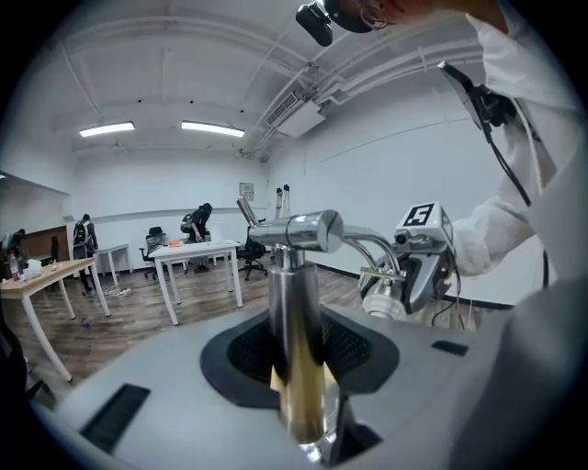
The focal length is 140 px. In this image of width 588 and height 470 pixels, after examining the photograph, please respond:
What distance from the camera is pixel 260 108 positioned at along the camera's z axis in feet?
7.617

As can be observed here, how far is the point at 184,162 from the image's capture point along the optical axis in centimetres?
289.3

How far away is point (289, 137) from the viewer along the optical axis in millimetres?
3214

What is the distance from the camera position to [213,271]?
8.941 feet

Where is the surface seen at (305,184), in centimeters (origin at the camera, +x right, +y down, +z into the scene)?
(22.5, -114.0, 298.6)

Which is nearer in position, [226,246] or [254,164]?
[226,246]

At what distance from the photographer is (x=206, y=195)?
11.013 ft

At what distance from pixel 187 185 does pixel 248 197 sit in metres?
1.762

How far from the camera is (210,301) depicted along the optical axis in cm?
158.1

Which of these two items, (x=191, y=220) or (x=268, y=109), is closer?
(x=268, y=109)

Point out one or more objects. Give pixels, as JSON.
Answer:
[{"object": "upright post", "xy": [295, 302]}]

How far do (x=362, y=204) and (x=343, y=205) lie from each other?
36.1cm

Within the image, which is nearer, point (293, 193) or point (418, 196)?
point (418, 196)

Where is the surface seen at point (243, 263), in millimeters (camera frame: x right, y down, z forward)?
(-1271, 686, 3207)

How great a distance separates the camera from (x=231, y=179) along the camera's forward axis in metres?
3.706

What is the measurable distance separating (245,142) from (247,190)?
1.391 m

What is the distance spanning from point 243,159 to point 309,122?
2528mm

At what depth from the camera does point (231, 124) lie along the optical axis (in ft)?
8.557
